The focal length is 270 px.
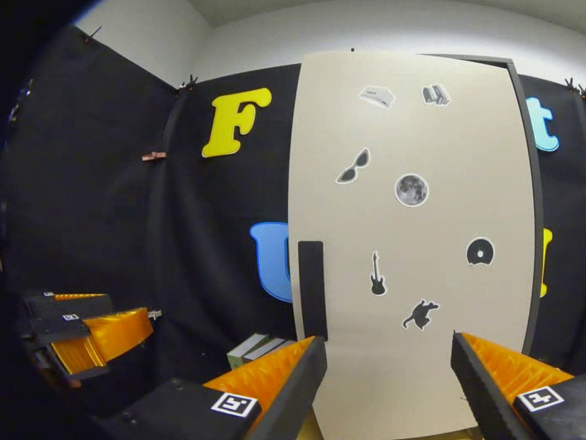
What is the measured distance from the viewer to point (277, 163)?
83.7 cm

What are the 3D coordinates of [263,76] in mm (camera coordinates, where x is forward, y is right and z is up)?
(909, -165, 624)

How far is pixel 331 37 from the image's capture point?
91.9 cm

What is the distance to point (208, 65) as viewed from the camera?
3.732 ft

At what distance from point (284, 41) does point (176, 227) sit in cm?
101.0

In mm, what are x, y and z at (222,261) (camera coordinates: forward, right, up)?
(851, -241, -149)

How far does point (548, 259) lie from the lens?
0.593 metres

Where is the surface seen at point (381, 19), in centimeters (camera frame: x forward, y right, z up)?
(86.2, 29.7, 108.0)

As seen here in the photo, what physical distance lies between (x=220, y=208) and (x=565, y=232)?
4.099 feet

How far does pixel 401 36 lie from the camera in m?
0.820

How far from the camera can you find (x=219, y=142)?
0.929m

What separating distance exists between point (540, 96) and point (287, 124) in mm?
1037

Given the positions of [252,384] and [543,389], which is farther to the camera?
[252,384]

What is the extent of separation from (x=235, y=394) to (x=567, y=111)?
1367 mm

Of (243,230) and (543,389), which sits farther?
(243,230)

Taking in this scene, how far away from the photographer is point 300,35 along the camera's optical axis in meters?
0.969

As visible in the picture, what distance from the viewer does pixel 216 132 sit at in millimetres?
942

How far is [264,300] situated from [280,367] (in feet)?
2.350

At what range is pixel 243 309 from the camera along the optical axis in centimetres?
81.5

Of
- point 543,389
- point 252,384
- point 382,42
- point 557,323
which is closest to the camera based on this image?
point 543,389

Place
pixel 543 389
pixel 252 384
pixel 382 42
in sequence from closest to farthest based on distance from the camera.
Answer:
pixel 543 389, pixel 252 384, pixel 382 42

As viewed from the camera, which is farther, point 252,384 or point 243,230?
point 243,230

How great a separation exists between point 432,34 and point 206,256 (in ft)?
4.500
